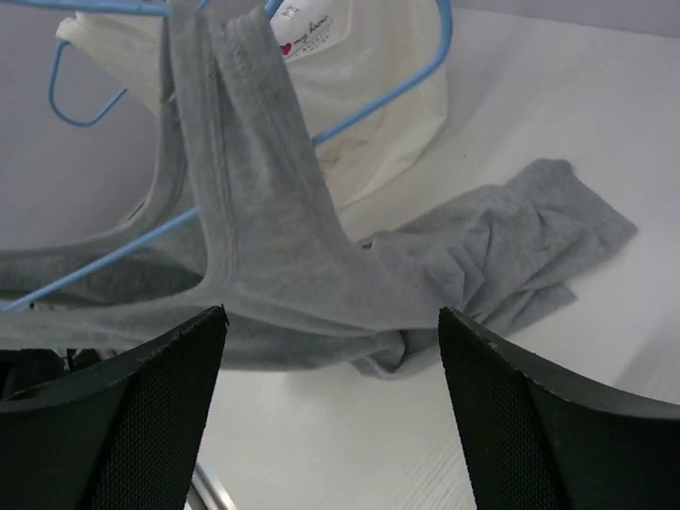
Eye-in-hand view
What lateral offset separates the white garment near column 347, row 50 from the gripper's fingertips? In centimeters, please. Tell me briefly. Estimate: 1.3 cm right.
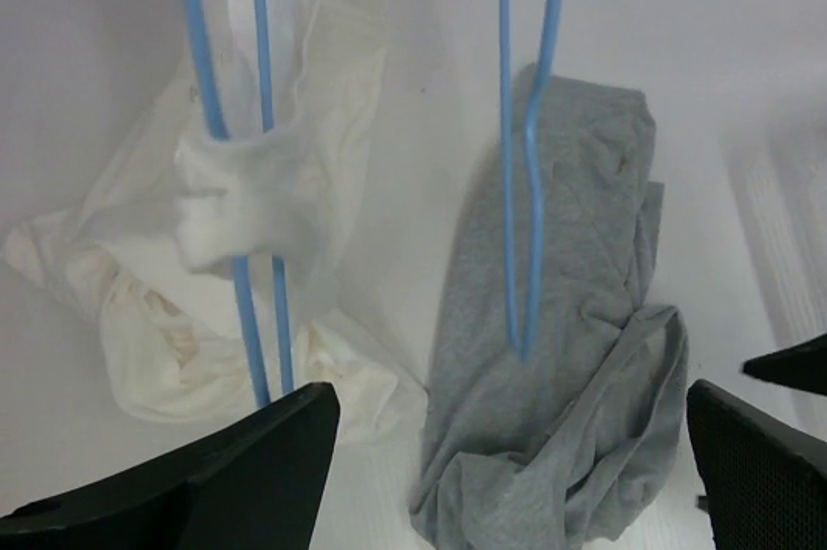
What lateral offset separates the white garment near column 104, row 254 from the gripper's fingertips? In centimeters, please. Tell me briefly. Estimate: 23.2 cm left.
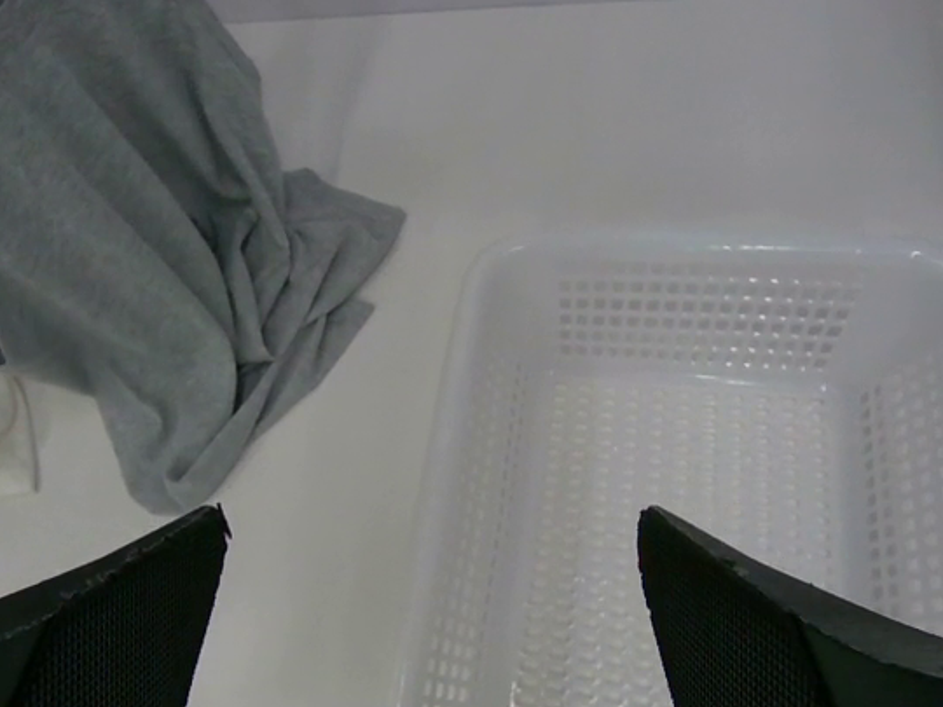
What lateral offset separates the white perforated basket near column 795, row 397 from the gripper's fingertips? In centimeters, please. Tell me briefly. Estimate: 22.7 cm right.
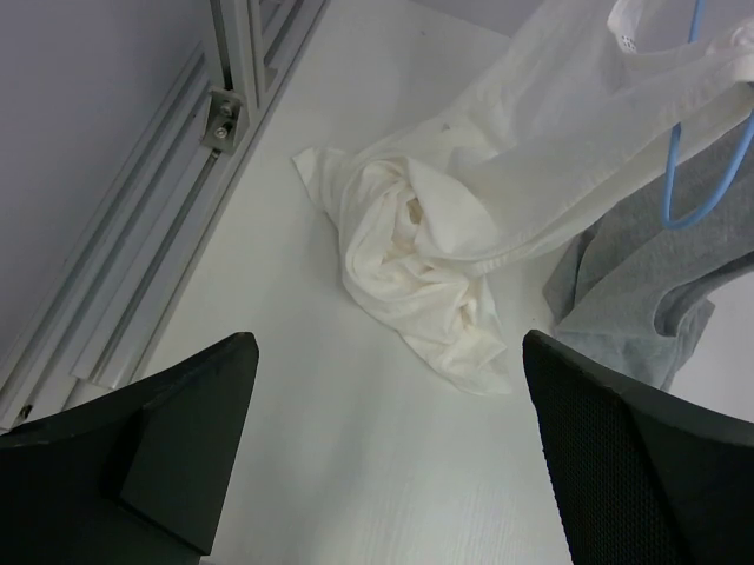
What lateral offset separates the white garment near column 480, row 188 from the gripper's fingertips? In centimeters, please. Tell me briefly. Estimate: 7.8 cm right.
